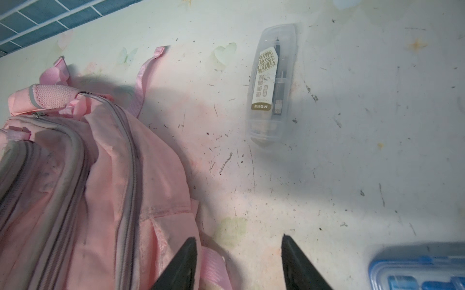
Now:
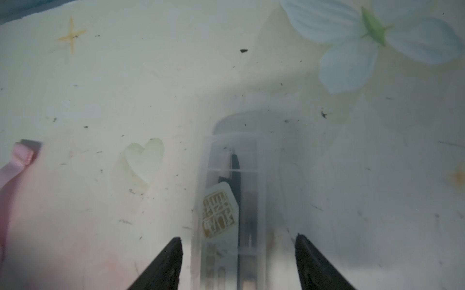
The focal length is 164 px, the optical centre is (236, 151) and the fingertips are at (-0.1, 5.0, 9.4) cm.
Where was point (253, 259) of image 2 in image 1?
[283, 86]
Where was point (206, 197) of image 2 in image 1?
[261, 55]
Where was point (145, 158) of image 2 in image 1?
[225, 53]
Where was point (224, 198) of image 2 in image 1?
[270, 54]
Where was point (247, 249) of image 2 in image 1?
[280, 79]
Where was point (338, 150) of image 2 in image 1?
[340, 38]
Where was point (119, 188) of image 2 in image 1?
[209, 69]
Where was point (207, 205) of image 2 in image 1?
[261, 58]
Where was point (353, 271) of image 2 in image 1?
[343, 103]
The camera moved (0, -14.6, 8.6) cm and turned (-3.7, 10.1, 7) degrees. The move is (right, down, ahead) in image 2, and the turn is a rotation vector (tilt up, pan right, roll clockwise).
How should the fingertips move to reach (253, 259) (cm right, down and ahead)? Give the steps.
Same point in image 1: (283, 86)
Lens distortion: small
Without the rotation = (283, 86) rotated by (3.7, -10.1, -7) degrees = (245, 72)
Shift in y = 72 - 259 = -187 px
Pixels from centre = 72 - 151 = -79 px
Depth = (focal length × move down - pixels from centre × move ahead) / shift = (164 × (-14.6) - (-79) × 8.6) / (-187) = (-2394.4 - (-679.4)) / (-187) = -1715 / (-187) = 9.2 cm
Right of the camera ≈ 1.0 cm
Down from the camera ≈ 5.7 cm
Offset = (right, down, depth) - fingertips = (1.0, 5.7, 9.2) - (-0.1, 5.0, 9.4) = (1.1, 0.7, -0.2) cm
Would the fingertips close on that exact spot? yes
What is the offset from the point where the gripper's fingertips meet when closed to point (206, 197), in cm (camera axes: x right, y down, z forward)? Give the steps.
Same point in image 1: (261, 55)
Lens distortion: small, but non-square pixels can throw off triangulation
Depth ≈ 10.1 cm
Right of the camera = (x - centre x) × depth / focal length = (206 - 236) × 10.1 / 164 = -1.8 cm
Down from the camera = (y - centre y) × depth / focal length = (197 - 151) × 10.1 / 164 = 2.8 cm
Offset = (right, down, depth) - fingertips = (-1.8, 2.8, 10.1) - (-0.1, 5.0, 9.4) = (-1.7, -2.2, 0.7) cm
Would the fingertips close on that exact spot? no
